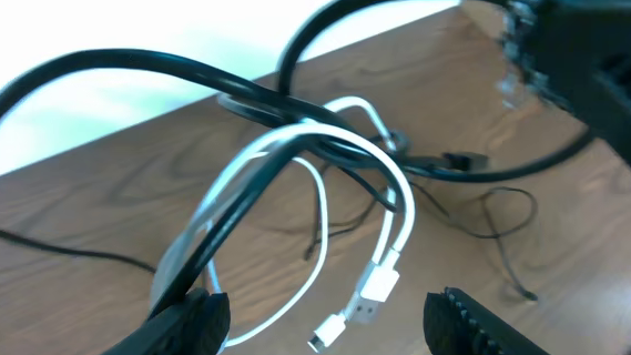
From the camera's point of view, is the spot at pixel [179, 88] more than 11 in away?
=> yes
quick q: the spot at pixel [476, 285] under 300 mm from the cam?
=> no
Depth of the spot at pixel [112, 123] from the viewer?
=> 54.5 cm
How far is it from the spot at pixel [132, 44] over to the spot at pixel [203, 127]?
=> 16.6 cm
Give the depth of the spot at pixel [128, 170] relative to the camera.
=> 53.8 cm
